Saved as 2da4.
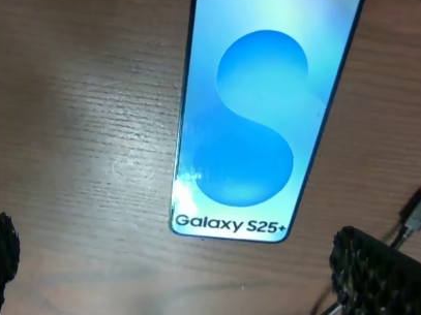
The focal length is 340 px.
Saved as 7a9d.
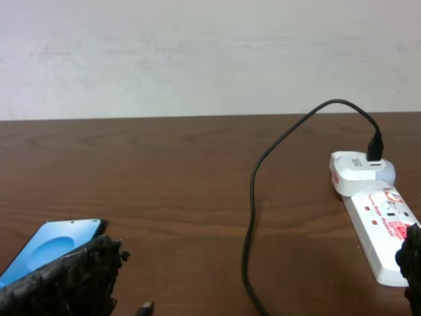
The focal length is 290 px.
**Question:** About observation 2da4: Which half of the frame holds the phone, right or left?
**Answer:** Right

